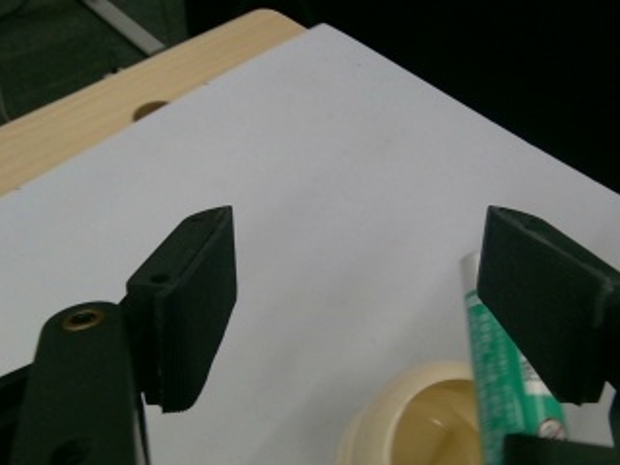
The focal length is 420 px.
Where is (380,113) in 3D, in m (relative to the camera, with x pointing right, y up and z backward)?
(0.078, 0.131, -0.458)

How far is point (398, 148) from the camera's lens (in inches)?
16.92

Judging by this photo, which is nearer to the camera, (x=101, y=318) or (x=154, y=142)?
(x=101, y=318)

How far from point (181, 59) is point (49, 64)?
1.196m

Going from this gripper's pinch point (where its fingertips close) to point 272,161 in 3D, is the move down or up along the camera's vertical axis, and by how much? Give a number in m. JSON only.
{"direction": "up", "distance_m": 0.069}

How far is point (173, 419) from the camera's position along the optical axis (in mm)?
271

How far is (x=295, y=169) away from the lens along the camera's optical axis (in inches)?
15.67

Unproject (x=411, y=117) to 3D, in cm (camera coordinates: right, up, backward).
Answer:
(11.3, 12.8, -46.0)

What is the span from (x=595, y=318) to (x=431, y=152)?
0.382 metres

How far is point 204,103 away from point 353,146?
158 mm

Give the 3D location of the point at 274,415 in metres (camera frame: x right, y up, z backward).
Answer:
(-0.023, -0.120, -0.277)

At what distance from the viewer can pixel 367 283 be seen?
338 mm

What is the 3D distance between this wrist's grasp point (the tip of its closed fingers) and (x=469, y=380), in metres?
0.134

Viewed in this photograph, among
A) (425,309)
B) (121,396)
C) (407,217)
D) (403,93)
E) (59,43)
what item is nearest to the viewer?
(121,396)

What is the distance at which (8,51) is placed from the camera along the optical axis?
142.9 cm

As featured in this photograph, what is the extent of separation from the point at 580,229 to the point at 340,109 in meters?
0.270

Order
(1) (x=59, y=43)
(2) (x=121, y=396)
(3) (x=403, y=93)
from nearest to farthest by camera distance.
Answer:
(2) (x=121, y=396) → (3) (x=403, y=93) → (1) (x=59, y=43)

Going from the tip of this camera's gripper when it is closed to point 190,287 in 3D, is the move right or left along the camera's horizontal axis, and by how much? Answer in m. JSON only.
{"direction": "left", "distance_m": 0.037}

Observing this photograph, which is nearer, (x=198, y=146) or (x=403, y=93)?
(x=198, y=146)

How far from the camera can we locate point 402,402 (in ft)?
0.634

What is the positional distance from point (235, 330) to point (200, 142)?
191 mm

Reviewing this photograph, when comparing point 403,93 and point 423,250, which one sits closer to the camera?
point 423,250

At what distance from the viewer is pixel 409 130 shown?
1.467ft

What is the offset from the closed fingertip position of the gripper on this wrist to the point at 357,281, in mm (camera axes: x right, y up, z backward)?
(23, -38, -227)

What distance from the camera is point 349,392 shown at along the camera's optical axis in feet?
0.951

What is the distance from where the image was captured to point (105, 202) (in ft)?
1.170
